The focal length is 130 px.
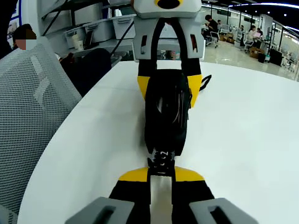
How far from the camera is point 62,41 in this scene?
3.829 feet

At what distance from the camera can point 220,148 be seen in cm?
15.7

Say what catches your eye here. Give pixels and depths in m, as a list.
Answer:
- case (167, 108): 0.125 m

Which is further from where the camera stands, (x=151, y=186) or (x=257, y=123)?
(x=257, y=123)

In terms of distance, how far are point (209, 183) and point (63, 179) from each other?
0.188 metres

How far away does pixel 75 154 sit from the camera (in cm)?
16.7

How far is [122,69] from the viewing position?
1.280 feet

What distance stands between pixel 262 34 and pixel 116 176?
19.217ft

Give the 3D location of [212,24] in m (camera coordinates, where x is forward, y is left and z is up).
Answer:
(3.304, -2.073, 2.980)

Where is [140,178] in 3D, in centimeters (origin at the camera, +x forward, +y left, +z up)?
(8.8, 0.8, -4.9)

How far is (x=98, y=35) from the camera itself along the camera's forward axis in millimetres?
1077

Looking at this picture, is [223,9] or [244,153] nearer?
[244,153]

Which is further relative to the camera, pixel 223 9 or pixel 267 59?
pixel 223 9

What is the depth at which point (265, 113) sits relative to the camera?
0.634ft

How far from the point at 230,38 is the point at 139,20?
5899 millimetres

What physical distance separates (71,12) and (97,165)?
195.2 cm

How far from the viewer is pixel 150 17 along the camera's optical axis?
13.6 cm

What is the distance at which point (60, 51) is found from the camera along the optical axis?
120.6 cm
